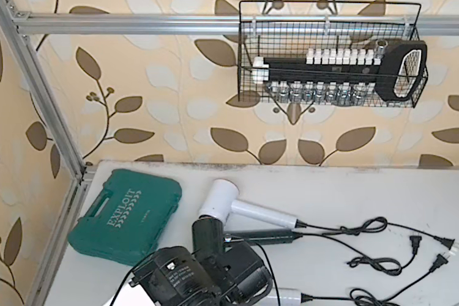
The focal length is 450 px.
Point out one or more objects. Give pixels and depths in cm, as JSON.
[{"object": "black white socket set", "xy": [392, 69], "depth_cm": 84.8}, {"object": "black green dryer cord", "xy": [384, 265], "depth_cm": 103.2}]
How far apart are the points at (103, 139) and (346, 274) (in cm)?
72.6
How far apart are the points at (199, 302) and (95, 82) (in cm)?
80.5
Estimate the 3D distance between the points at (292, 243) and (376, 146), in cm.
37.3
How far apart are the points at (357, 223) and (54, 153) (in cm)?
79.5
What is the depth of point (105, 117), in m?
1.151
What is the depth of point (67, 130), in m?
1.170
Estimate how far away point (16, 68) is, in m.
0.996
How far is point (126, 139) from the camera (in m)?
1.200
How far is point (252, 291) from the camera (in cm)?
54.6
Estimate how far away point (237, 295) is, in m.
0.536
